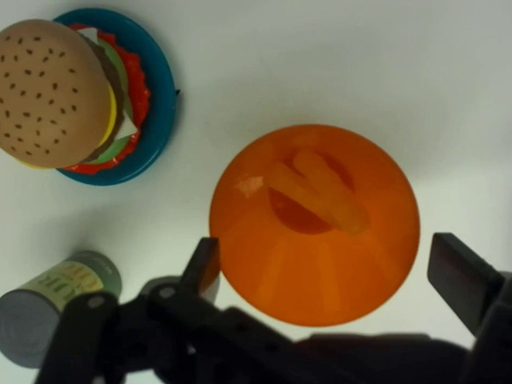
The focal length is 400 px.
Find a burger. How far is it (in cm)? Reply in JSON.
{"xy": [62, 93], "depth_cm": 17.2}
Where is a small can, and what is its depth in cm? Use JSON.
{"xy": [26, 310], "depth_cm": 20.0}
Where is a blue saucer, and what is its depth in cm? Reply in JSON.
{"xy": [133, 39], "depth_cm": 21.5}
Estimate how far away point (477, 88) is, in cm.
20.2
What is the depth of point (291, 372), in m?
0.075
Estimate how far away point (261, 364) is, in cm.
8.0
